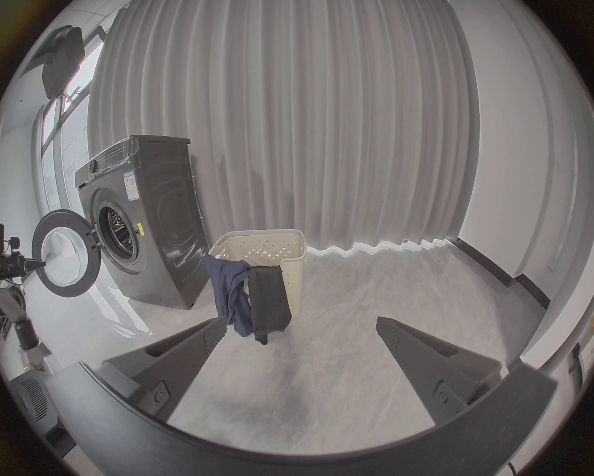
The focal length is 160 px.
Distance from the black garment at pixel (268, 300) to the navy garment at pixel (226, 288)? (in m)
0.153 m
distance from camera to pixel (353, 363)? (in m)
0.502 m
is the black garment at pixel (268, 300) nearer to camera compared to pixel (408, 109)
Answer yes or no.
Yes
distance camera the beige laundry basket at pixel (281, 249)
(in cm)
78.9 cm
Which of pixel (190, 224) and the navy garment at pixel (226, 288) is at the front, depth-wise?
The navy garment at pixel (226, 288)
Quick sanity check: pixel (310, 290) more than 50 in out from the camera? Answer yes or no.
No
